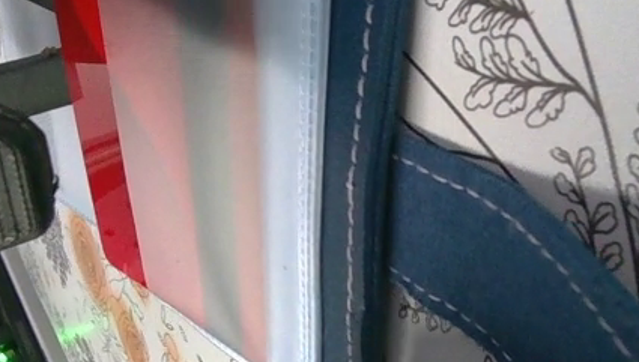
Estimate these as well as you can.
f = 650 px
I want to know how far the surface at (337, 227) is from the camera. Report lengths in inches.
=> The range from the camera to the surface at (337, 227) is 3.6 inches.
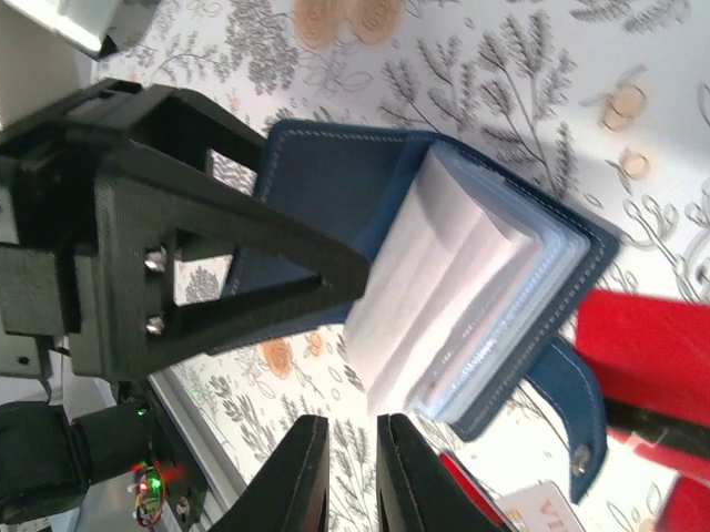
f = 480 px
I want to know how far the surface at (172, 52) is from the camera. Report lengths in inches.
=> The range from the camera to the surface at (172, 52) is 14.2 inches.
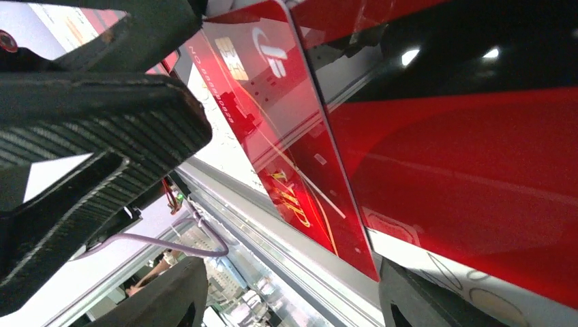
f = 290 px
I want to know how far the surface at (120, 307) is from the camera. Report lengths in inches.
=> The range from the camera to the surface at (120, 307) is 2.4 inches.
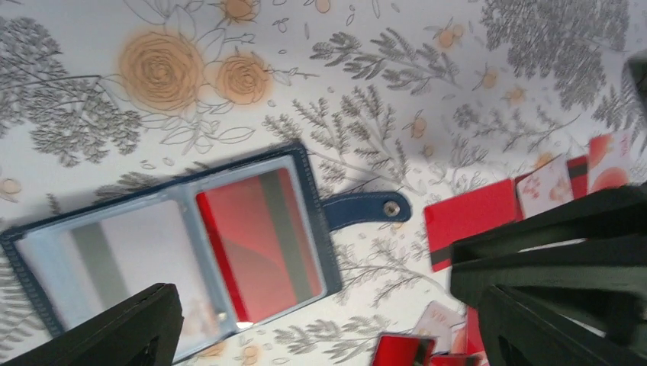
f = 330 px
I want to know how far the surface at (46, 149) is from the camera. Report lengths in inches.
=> The range from the camera to the surface at (46, 149) is 6.3 inches.
